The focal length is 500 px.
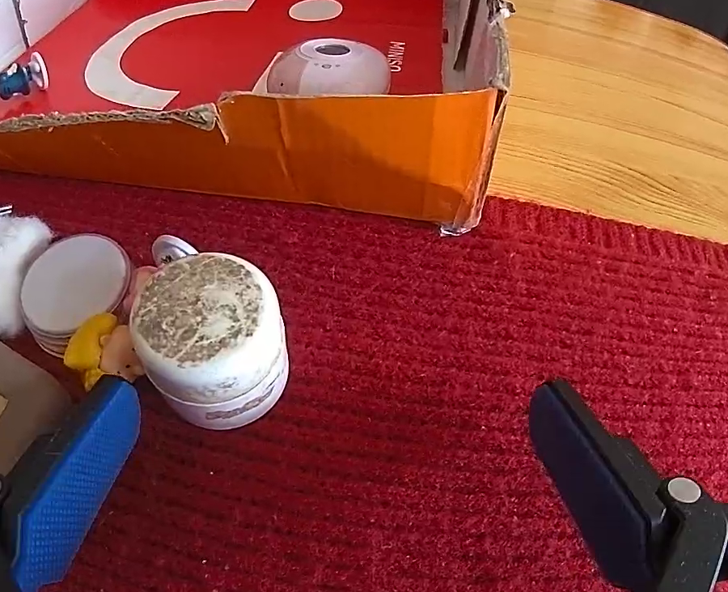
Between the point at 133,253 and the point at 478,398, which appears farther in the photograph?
the point at 133,253

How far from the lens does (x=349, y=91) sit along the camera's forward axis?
0.539ft

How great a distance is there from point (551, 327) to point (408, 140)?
0.070 meters

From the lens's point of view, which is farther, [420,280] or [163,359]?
[420,280]

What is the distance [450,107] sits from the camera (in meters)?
0.120

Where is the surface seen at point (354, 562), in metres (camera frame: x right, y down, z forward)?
(-0.001, 0.062, 0.104)

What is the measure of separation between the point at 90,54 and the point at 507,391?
269 mm

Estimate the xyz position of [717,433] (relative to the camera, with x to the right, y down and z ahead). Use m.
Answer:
(0.109, 0.046, 0.122)

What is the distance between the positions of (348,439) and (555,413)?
51 mm

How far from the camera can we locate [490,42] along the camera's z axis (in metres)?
0.151

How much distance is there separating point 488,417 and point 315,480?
0.047m

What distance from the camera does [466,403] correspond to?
128mm

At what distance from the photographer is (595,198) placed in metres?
0.185

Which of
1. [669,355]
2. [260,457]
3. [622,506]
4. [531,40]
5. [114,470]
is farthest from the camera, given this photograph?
[531,40]

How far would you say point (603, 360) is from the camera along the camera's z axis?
5.40 inches

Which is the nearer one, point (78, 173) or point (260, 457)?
point (260, 457)

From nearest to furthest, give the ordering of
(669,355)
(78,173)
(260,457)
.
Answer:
(260,457) → (669,355) → (78,173)

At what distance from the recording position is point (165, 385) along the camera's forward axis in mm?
102

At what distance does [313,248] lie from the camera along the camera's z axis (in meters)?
0.156

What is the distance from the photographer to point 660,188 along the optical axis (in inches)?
7.67

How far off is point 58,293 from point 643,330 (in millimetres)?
180

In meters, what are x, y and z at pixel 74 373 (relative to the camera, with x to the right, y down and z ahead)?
(-0.082, 0.024, 0.124)

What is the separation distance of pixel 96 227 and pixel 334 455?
0.112 meters
